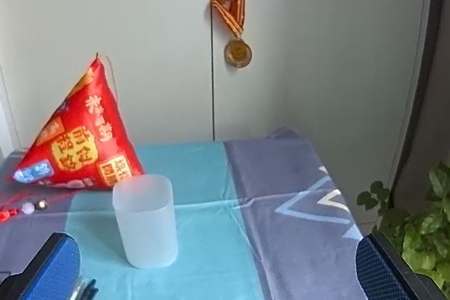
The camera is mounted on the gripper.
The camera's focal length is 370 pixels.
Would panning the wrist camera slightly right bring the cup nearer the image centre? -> No
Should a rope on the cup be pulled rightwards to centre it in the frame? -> Yes
